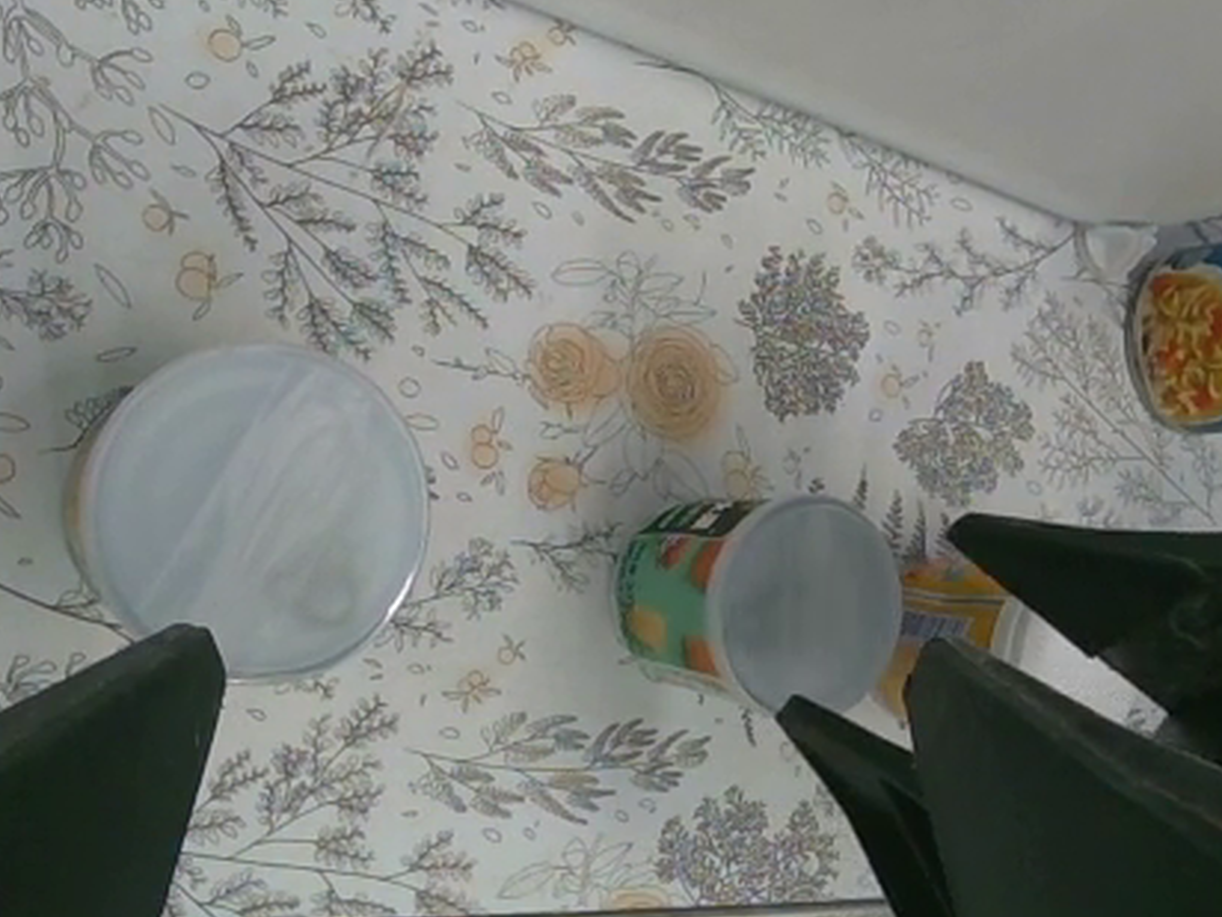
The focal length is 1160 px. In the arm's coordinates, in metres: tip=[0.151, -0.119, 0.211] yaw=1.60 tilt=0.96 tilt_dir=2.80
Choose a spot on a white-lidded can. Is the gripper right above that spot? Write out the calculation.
White-lidded can: pixel (247, 503)
Where the gripper would land: (307, 600)
Offset right in the image ≈ -0.013 m
Offset up in the image ≈ 0.022 m
Image right, in the arm's axes = (cos(yaw), sin(yaw)) = (cos(1.60), sin(1.60)) = (-0.029, 1.000)
Image up, in the arm's axes = (-sin(yaw), cos(yaw)) = (-1.000, -0.029)
Move = offset right × image right + offset up × image up = -0.013 × (-0.029, 1.000) + 0.022 × (-1.000, -0.029) = (-0.022, -0.014) m
Target = tip + move = (0.151, -0.119) + (-0.022, -0.014) = (0.129, -0.133) m
Length of the move = √((-0.022)² + (-0.014)²) = 0.026 m
Lined up (within 0.02 m)? 0.026 ≥ 0.02, so no
